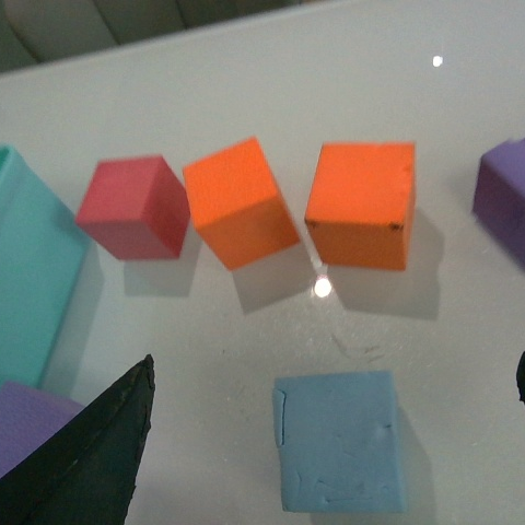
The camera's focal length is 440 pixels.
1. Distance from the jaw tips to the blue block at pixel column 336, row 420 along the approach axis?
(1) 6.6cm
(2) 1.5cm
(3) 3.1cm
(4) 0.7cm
(1) 6.6cm
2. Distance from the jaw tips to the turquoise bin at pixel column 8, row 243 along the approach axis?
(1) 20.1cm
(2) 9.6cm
(1) 20.1cm
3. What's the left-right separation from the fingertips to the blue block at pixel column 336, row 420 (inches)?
right by 0.7in
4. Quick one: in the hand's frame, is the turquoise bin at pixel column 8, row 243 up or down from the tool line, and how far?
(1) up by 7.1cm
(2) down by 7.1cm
(2) down by 7.1cm
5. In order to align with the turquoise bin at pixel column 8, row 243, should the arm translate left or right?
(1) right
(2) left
(2) left
